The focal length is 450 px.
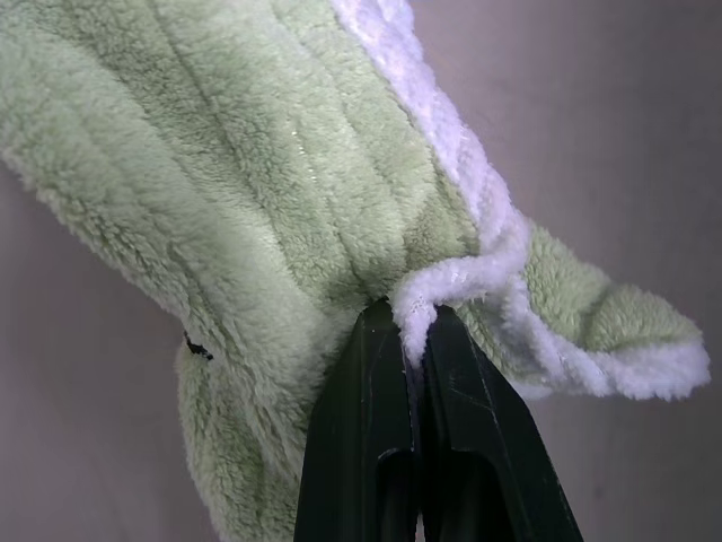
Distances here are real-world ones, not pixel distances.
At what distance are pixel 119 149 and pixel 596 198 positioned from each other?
0.112 metres

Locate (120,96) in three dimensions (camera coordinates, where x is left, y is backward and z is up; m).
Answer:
(0.045, -0.082, 0.033)

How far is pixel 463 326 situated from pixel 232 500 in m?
0.060

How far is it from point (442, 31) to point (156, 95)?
0.236 feet

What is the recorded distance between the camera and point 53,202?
7.9cm

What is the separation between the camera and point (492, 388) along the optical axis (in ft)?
0.218

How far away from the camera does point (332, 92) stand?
0.301 feet

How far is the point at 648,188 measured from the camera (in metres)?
0.118

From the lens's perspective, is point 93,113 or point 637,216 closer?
point 93,113

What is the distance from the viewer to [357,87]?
9.4 cm

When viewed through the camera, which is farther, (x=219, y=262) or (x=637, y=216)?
(x=637, y=216)

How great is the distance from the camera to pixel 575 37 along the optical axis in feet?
0.395

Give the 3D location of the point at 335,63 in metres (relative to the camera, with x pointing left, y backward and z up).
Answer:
(0.005, -0.092, 0.043)

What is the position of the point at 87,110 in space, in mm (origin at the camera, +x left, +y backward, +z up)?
(50, -80, 29)

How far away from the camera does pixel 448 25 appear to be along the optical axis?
0.371 ft

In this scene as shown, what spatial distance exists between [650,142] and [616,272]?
0.039 m

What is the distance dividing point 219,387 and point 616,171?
113 mm

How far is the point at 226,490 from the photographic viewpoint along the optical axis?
0.091m

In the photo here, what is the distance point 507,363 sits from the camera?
9.3cm

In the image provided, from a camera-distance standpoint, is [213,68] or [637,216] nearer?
[213,68]
